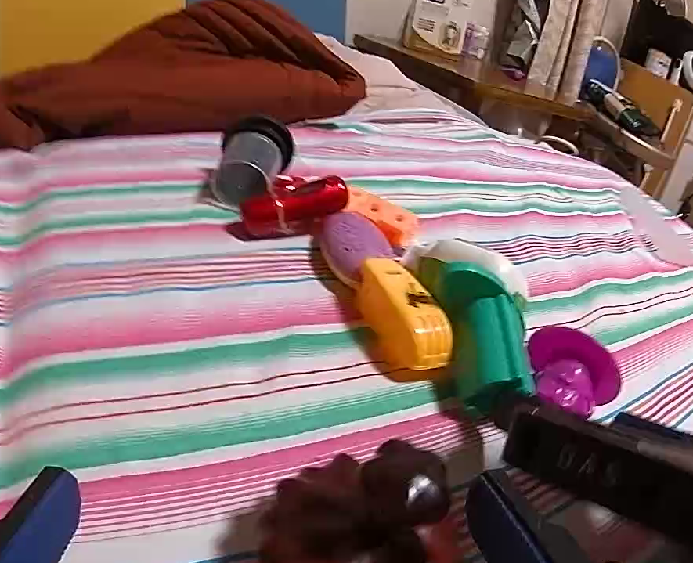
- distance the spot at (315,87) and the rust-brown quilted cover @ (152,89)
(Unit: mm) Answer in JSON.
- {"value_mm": 164}
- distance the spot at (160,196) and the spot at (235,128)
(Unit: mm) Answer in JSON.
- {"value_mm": 78}
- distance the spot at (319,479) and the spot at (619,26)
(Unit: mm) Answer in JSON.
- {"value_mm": 2540}
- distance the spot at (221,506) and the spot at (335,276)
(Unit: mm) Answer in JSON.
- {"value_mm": 164}
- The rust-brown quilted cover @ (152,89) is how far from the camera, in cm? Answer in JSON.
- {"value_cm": 41.3}
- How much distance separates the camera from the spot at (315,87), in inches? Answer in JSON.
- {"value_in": 18.5}
